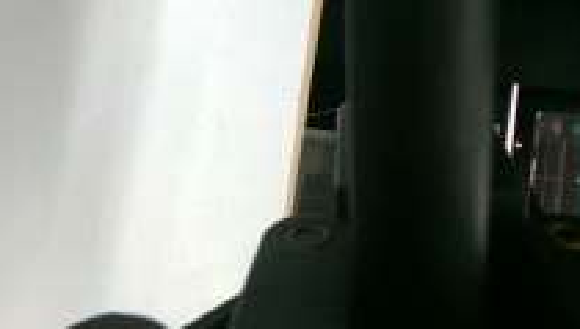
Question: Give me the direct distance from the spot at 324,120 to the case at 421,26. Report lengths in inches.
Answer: About 72.2 inches.

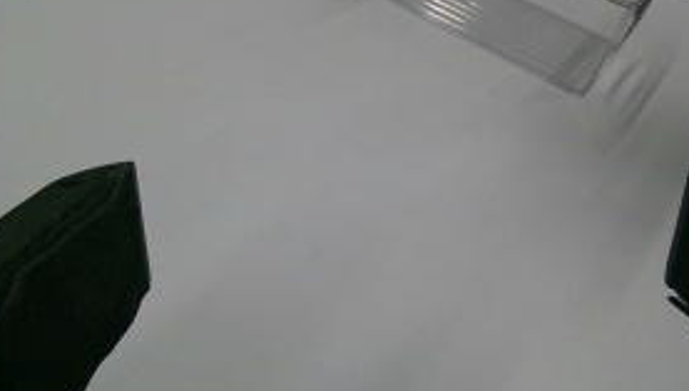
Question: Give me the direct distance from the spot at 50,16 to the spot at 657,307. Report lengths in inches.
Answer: About 16.0 inches.

